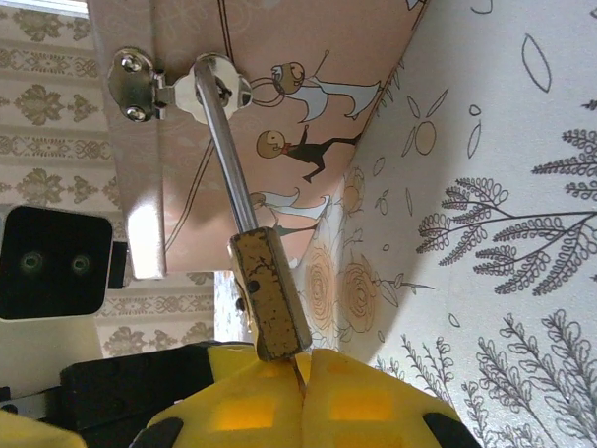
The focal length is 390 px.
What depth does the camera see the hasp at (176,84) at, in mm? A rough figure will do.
99 millimetres
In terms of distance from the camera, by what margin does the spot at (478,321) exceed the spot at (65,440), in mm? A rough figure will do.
21 millimetres
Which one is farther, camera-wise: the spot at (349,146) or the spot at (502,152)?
The spot at (349,146)
